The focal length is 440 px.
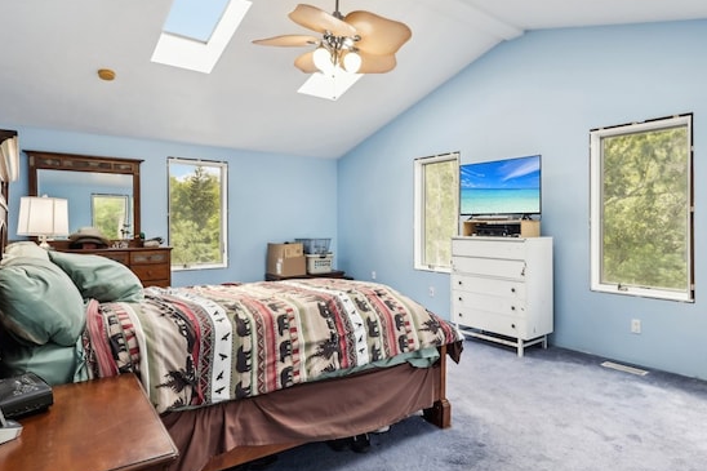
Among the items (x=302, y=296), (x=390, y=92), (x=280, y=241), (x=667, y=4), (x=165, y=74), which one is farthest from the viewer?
(x=280, y=241)

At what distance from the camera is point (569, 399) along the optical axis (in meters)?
2.77

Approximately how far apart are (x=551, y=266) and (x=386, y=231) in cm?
229

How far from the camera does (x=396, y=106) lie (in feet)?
17.1

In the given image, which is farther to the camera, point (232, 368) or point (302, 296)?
point (302, 296)

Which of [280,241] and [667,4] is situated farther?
[280,241]

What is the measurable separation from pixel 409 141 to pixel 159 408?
430cm

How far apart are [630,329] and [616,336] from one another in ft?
0.43

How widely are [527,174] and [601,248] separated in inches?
35.0

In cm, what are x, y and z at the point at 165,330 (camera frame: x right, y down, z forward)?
(-73, 37, 178)

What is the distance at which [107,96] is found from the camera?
166 inches

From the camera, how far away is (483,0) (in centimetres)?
327

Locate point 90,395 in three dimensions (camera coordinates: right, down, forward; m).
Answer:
(-0.80, 0.49, 1.41)

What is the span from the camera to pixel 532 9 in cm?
335

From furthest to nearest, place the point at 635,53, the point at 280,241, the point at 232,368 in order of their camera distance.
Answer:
the point at 280,241
the point at 635,53
the point at 232,368

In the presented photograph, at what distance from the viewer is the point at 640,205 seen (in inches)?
136

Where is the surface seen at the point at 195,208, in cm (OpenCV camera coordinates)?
(-192, -34, 550)

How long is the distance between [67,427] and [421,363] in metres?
1.65

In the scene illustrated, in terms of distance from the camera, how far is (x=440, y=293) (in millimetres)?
5026

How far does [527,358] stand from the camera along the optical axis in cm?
363

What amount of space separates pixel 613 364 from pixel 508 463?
1.88 m

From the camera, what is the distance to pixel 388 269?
5695 millimetres

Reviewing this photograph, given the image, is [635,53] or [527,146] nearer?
[635,53]
